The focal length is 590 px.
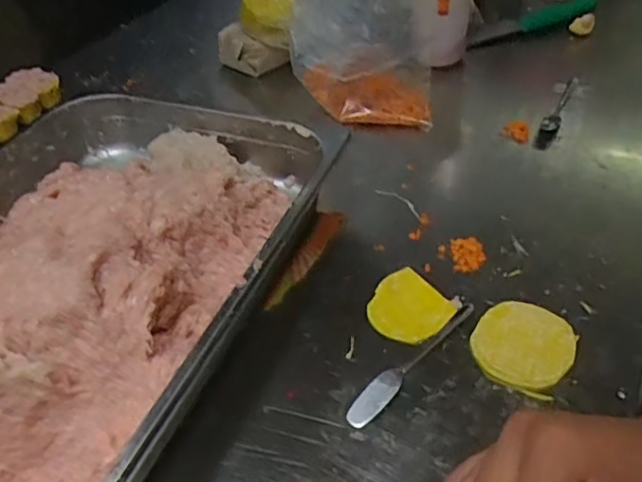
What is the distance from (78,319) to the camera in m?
0.374

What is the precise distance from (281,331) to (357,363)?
6.6 centimetres

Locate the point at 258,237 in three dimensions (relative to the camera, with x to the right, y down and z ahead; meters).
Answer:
(-0.053, -0.003, 0.502)

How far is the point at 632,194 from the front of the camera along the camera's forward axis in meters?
2.144

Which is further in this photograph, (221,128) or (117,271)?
(221,128)

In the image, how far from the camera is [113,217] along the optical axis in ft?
1.419

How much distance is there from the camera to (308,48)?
2.241 feet

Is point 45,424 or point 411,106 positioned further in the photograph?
point 411,106

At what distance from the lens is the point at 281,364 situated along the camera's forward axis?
0.444 metres

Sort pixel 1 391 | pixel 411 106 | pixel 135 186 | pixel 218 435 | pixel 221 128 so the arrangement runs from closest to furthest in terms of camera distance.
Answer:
1. pixel 1 391
2. pixel 218 435
3. pixel 135 186
4. pixel 221 128
5. pixel 411 106

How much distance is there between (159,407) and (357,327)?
0.178 meters

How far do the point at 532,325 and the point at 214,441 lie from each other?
253mm

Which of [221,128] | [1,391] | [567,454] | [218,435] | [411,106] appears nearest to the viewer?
[567,454]

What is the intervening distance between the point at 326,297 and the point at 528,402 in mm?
175

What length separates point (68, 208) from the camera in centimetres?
46.5

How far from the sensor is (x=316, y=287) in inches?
19.87

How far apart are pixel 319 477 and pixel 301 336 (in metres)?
0.114

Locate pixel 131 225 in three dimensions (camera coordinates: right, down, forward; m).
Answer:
(-0.140, -0.012, 0.439)

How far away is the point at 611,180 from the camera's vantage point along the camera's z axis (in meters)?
2.106

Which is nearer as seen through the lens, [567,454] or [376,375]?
[567,454]

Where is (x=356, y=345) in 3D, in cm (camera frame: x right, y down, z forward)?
(2.7, 8.1, 45.8)

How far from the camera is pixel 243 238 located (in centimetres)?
49.4

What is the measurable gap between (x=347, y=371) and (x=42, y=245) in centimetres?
23.5
